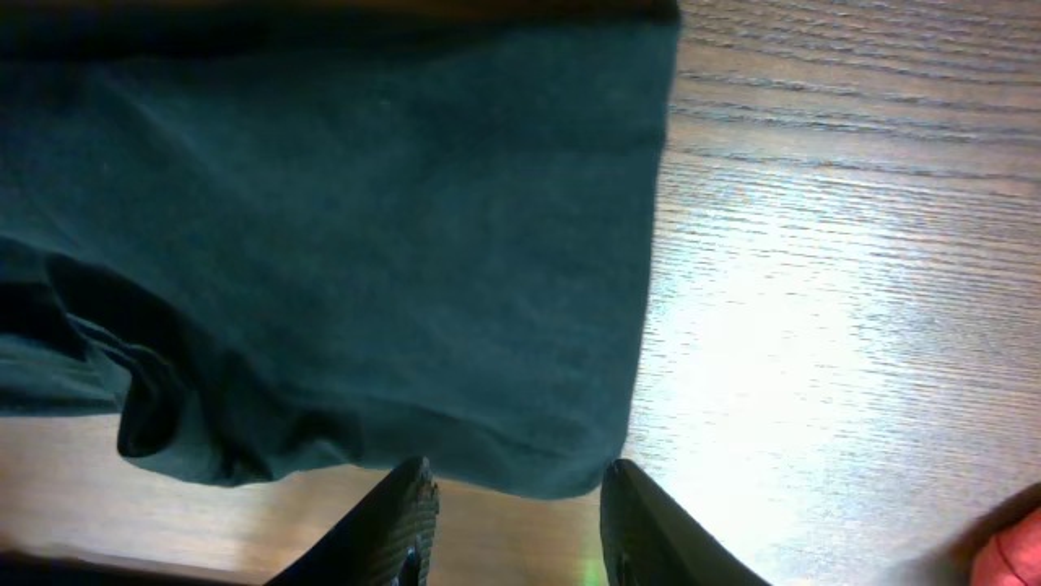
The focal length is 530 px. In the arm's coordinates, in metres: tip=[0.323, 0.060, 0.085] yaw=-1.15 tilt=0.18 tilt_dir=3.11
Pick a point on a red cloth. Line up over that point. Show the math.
Red cloth: at (1002, 564)
Where the gripper would land: (539, 243)
Error right in the picture ≈ 0.207 m
Error up in the picture ≈ -0.146 m
Picture right, in the arm's axes = (cos(yaw), sin(yaw)) = (cos(-1.15), sin(-1.15)) = (0.408, -0.913)
Picture up, in the arm's axes = (-sin(yaw), cos(yaw)) = (0.913, 0.408)
Move = error right × picture right + error up × picture up = 0.207 × (0.408, -0.913) + (-0.146) × (0.913, 0.408) = (-0.049, -0.249) m
Target = tip + move = (0.323, 0.060) + (-0.049, -0.249) = (0.274, -0.189) m
Length of the move = √((-0.049)² + (-0.249)²) = 0.254 m
Lined up to begin with (within 0.02 m)? 0.254 ≥ 0.02, so no
